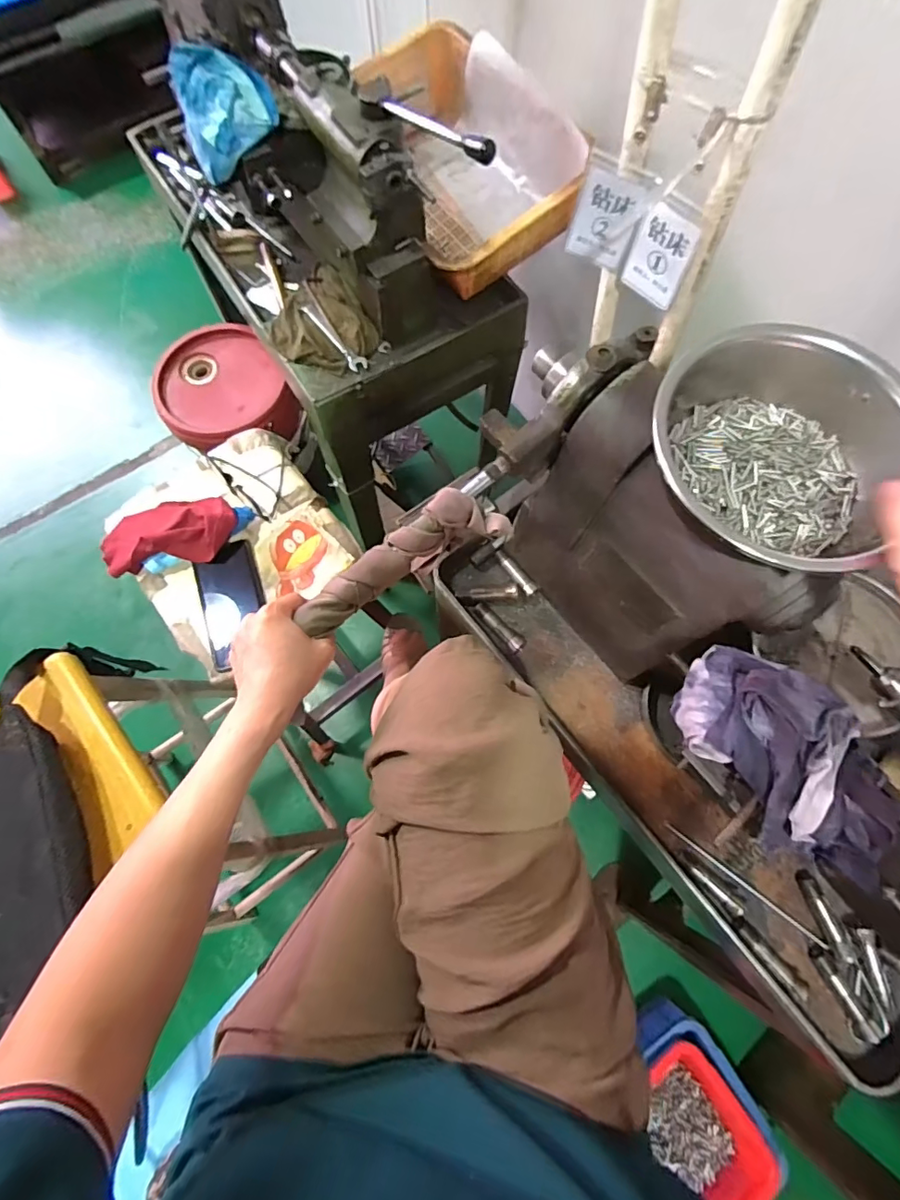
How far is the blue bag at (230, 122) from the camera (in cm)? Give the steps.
Edges: (183, 42), (227, 184)
Real size ≈ 18.4 cm
Size in pixels = √((227 - 183)² + (184 - 42)²) = 149 px
Focal length ≈ 520 px
Depth = focal length × real size / size in pixels = 520 × 18.4 / 149 = 64.2 cm
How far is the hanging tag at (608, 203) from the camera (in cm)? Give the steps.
Edges: (642, 170), (600, 268)
Real size ≈ 10.7 cm
Size in pixels = √((642 - 600)² + (268 - 170)²) = 107 px
Depth = focal length × real size / size in pixels = 520 × 10.7 / 107 = 52.0 cm
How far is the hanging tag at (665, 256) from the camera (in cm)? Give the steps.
Edges: (680, 207), (641, 298)
Real size ≈ 9.7 cm
Size in pixels = √((680 - 641)² + (298 - 207)²) = 99 px
Depth = focal length × real size / size in pixels = 520 × 9.7 / 99 = 50.9 cm
